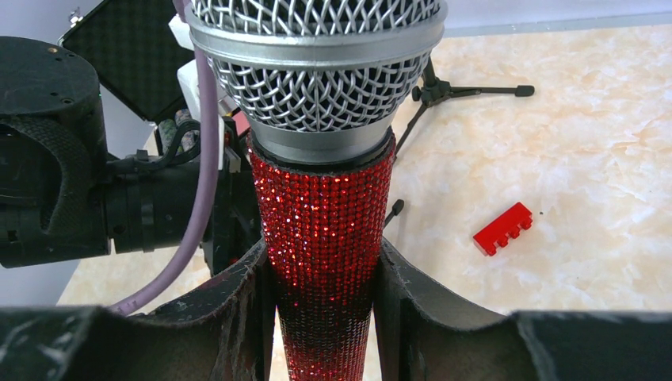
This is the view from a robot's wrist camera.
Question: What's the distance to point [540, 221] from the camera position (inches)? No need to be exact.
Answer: About 15 in from the camera.

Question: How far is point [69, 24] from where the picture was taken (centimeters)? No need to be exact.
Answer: Somewhere near 67 cm.

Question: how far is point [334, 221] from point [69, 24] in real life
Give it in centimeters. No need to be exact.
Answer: Approximately 87 cm.

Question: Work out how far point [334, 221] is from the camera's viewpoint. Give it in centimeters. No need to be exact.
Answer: Close to 8 cm.

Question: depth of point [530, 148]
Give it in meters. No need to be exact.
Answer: It's roughly 0.42 m from the lens.

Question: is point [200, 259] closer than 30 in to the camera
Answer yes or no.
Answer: Yes.

